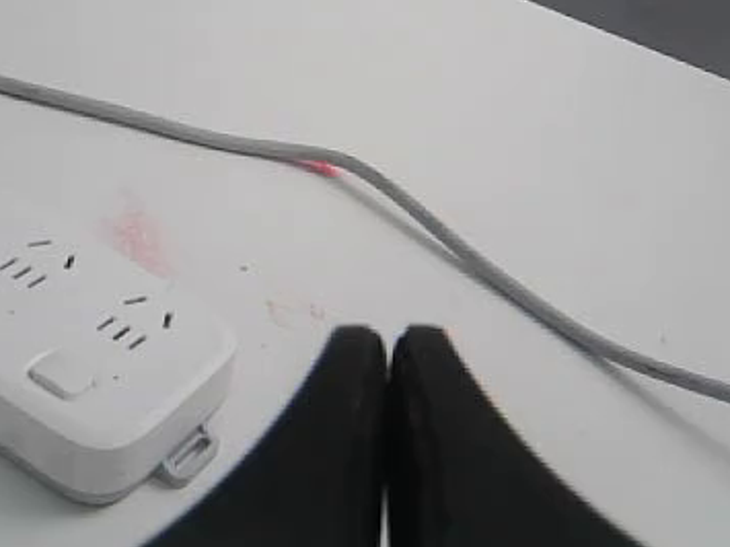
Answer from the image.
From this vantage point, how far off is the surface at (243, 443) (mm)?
339 mm
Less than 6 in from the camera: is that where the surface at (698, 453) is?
No
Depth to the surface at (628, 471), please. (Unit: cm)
37.3 cm
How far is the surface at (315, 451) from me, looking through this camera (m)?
0.088 m
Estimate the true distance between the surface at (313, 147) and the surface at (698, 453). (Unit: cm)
21.5 cm
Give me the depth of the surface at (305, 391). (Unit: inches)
3.9 in
